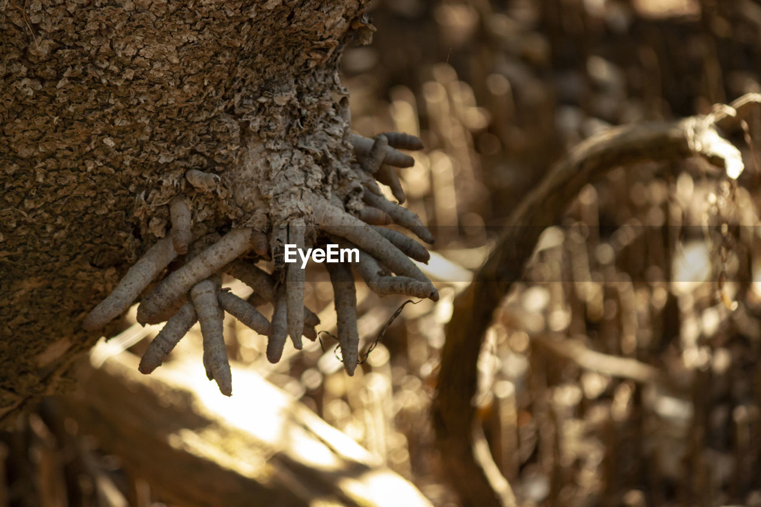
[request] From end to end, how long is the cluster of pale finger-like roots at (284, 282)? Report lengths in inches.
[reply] roughly 7.5 inches
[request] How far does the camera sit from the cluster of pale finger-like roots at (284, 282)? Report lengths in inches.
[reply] roughly 21.3 inches
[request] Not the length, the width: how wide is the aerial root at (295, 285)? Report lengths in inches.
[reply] roughly 0.4 inches
